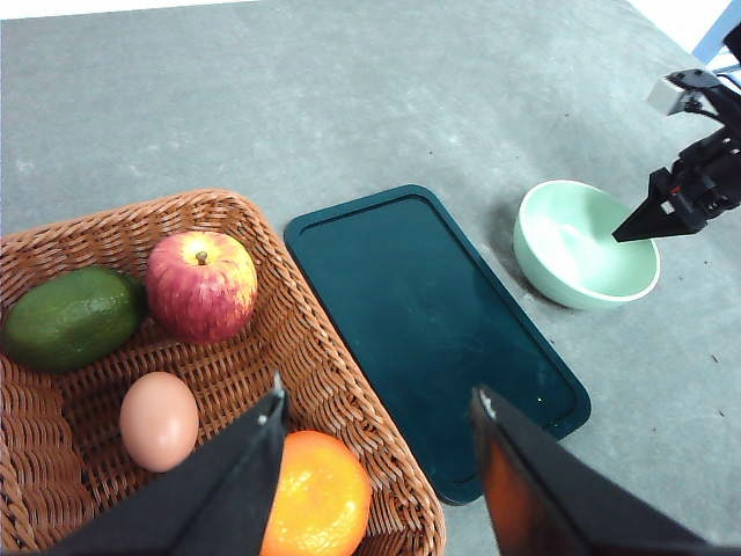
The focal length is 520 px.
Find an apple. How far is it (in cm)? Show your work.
Position in the image: (200, 285)
Opposite edges: (196, 342), (206, 231)
Apparent span = sqrt((206 - 196)^2 + (342 - 231)^2) = 111 px
Actual span: about 7.5 cm
Distance = focal length * actual span / apparent span = 520 * 7.5 / 111 = 35.1 cm
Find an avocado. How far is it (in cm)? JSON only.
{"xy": [72, 315], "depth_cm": 31.5}
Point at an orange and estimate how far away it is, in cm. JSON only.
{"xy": [316, 496], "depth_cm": 28.6}
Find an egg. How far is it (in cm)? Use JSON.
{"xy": [159, 419], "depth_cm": 30.4}
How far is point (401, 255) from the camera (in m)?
0.483
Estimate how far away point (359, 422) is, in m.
0.331
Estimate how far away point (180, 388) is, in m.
0.323
